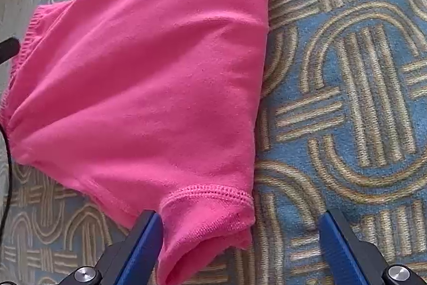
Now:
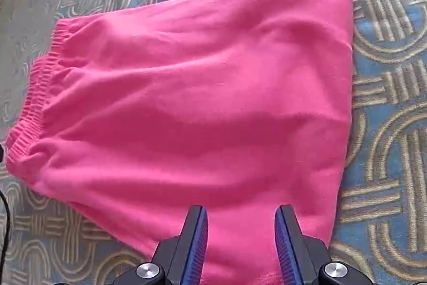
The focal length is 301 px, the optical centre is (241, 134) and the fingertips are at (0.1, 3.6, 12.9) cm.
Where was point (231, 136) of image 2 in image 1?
[160, 64]
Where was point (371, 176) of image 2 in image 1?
[306, 87]
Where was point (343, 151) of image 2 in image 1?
[259, 55]
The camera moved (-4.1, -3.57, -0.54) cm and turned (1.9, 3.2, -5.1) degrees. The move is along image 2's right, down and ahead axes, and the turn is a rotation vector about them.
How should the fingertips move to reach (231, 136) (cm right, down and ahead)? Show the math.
Match in image 1: (160, 64)
Lens distortion: small
Without the rotation = (160, 64) rotated by (-1.9, -3.2, 5.1) degrees = (149, 66)
Shift in x = 149 - 231 = -82 px
Pixels from centre = 149 - 241 = -92 px
Depth = (focal length × move right - pixels from centre × move ahead) / shift = (301 × (-4.1) - (-92) × (-0.54)) / (-82) = (-1234.1 - 49.68) / (-82) = -1283.78 / (-82) = 15.7 cm
Right of the camera = (x - centre x) × depth / focal length = (231 - 241) × 15.7 / 301 = -0.5 cm
Down from the camera = (y - centre y) × depth / focal length = (136 - 134) × 15.7 / 301 = 0.1 cm
Offset = (right, down, depth) - fingertips = (-0.5, 0.1, 15.7) - (0.1, 3.6, 12.9) = (-0.6, -3.5, 2.8) cm
Between the fingers? no
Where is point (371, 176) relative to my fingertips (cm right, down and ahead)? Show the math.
Match in image 1: (306, 87)
Lens distortion: too large to triangulate
Depth ≈ 13.9 cm
Right of the camera ≈ 6.5 cm
Down from the camera ≈ 2.1 cm
Offset = (right, down, depth) - fingertips = (6.5, 2.1, 13.9) - (0.1, 3.6, 12.9) = (6.4, -1.5, 1.0) cm
Between the fingers? no
